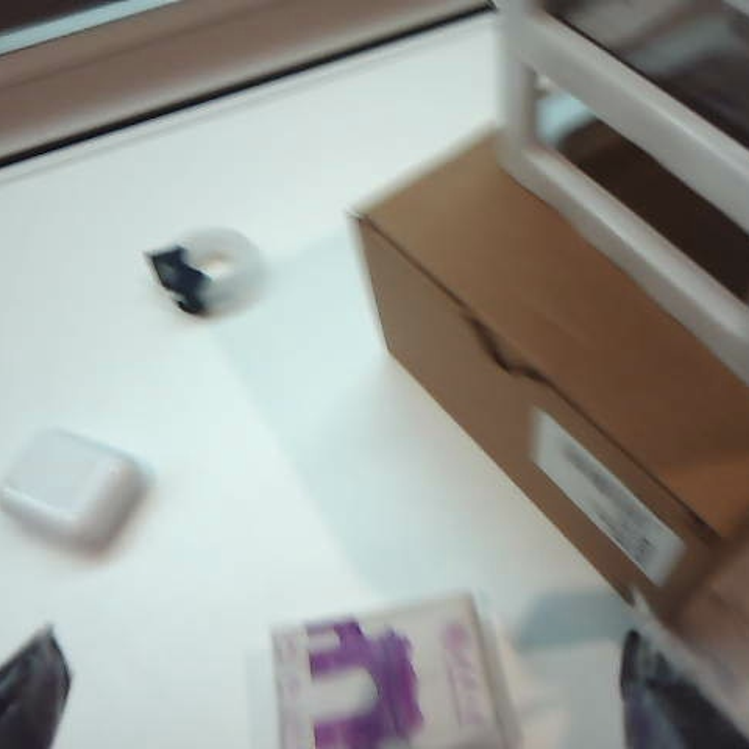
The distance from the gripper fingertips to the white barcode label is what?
It measures 15.8 centimetres.
